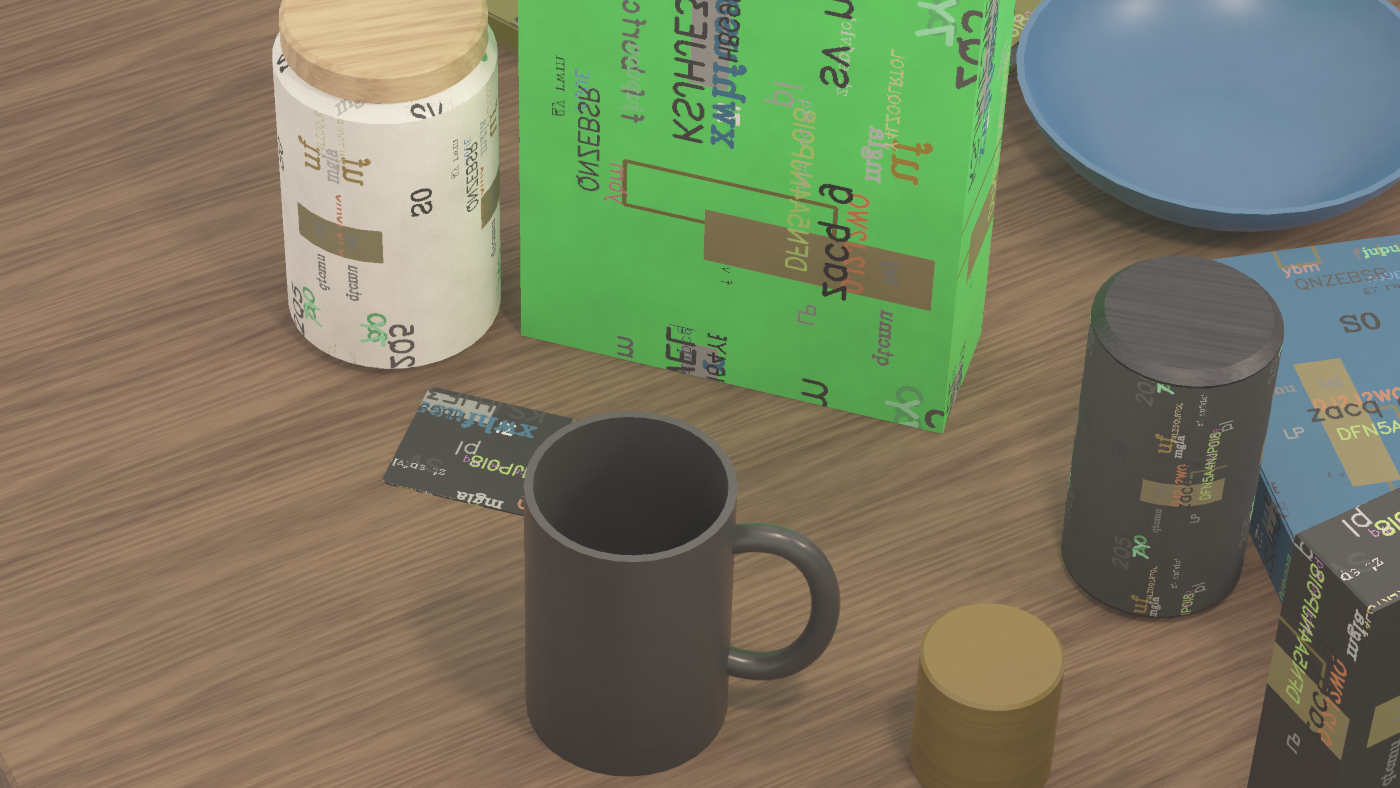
Prompt: Compute the depth of the cylinder seen at [986, 699] in camera coordinates. [cm]
Response: Estimated at 126cm.

Prompt: Measure the straight-line distance from point [300, 410] to the cylinder seen at [986, 699]. [cm]
Response: 31cm or so.

Prompt: Is the separation between the jar seen at [389, 176] and the camera under 70cm? Yes or no?
Response: No.

Prompt: From this vantage point, how far off is the can seen at [1170, 435]? [cm]
Response: I'd estimate 129cm.

Prompt: i need the depth for the mug seen at [646, 618]
[cm]
Response: Depth: 125cm.

Prompt: I need to know: is point [300, 410] over 300cm from the camera? Yes or no?
Response: No.

Prompt: Which is further off, point [1335, 634] or point [895, 409]?
Response: Point [895, 409] is more distant.

Prompt: What is the distance between the camera and point [397, 743]? [cm]
Response: Its depth is about 131cm.

